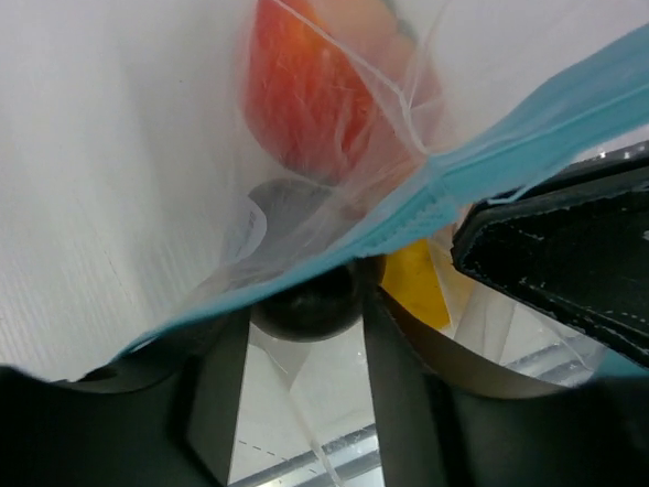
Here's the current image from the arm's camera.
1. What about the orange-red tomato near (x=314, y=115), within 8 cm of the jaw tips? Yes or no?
No.
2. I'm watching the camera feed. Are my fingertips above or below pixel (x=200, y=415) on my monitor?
Above.
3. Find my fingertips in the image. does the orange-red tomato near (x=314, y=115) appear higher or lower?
Higher.
